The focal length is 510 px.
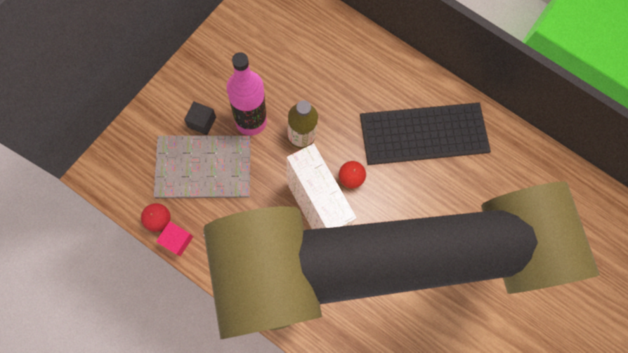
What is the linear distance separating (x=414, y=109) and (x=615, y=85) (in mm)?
1147

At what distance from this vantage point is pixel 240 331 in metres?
0.49

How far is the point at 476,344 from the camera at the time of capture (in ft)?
3.64

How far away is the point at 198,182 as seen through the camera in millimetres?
1159

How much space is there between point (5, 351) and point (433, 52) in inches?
69.23

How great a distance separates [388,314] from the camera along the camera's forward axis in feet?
3.66

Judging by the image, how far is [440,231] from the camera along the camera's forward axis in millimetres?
574

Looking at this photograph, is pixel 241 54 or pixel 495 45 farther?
pixel 495 45

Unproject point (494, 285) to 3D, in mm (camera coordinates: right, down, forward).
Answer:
(408, 246, 1146)

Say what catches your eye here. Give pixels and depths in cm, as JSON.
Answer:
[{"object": "book", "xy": [202, 166], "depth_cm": 116.9}, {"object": "keyboard", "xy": [423, 133], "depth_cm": 121.8}, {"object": "block", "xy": [175, 238], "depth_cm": 109.3}]

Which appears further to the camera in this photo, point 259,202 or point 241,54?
point 259,202

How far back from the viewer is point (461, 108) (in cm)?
124.1

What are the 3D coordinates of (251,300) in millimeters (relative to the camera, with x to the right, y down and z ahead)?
(-61, 119, 490)

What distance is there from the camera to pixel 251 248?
503 mm

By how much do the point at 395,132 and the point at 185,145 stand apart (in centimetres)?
49.5

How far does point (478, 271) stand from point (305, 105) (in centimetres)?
57.5

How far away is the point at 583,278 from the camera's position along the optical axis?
582 millimetres

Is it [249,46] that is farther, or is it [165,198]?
[249,46]
